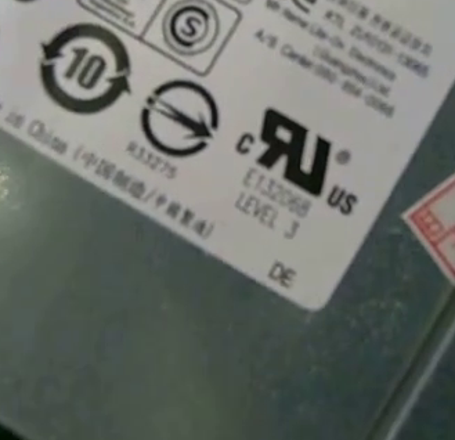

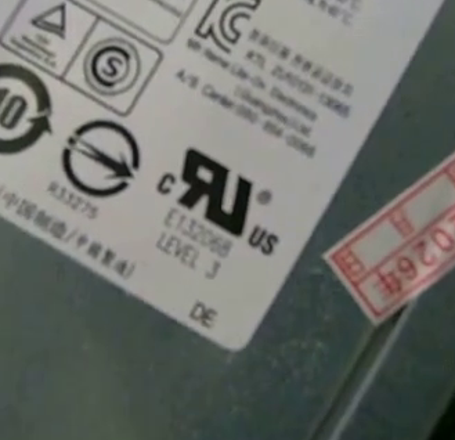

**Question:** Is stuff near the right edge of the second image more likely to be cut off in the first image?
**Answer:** yes

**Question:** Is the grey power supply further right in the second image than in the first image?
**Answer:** no

